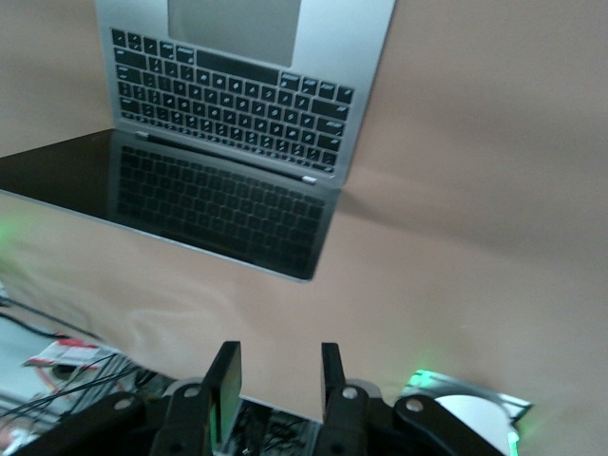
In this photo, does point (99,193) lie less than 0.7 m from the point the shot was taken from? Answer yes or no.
yes

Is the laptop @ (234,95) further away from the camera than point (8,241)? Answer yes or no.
no

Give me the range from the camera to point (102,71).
0.425 m

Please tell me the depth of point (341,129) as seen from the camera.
0.403 m

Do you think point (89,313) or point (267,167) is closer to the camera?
point (267,167)

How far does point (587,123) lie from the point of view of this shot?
0.357 m

